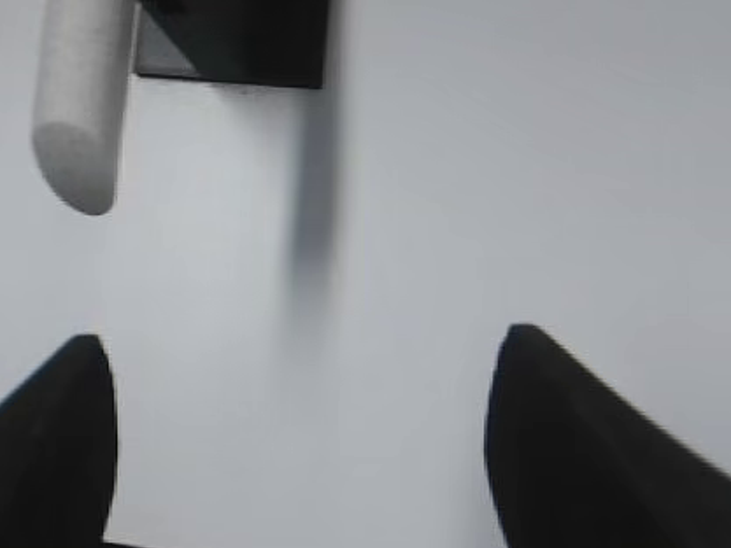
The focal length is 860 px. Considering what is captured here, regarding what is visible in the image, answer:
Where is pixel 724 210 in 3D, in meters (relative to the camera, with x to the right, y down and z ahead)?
(0.131, -0.023, 0.324)

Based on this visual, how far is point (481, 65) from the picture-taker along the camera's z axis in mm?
335

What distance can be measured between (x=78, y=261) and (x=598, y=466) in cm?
28.6

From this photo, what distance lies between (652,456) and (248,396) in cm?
25.6

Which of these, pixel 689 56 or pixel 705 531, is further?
pixel 689 56

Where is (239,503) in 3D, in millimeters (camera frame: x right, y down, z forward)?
(-48, 86, 329)

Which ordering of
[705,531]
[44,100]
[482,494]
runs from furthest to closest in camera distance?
[482,494] > [44,100] > [705,531]

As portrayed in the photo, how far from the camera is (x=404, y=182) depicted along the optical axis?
33.4cm

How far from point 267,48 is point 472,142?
0.090 metres

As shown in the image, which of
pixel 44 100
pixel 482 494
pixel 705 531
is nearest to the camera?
pixel 705 531

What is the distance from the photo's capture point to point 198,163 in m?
0.340

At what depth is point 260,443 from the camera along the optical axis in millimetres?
330

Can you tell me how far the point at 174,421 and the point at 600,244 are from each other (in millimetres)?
175

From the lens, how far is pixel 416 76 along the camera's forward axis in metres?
0.337

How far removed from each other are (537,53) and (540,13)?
0.016 m

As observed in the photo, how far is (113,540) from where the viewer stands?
0.331m

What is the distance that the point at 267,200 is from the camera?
337 mm

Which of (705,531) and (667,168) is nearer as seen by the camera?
(705,531)

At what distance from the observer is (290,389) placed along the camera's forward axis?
331mm

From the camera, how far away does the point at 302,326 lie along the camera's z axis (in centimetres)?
33.2

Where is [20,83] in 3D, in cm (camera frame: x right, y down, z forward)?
(-14.4, -8.0, 34.8)

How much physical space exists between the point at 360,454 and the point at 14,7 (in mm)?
233
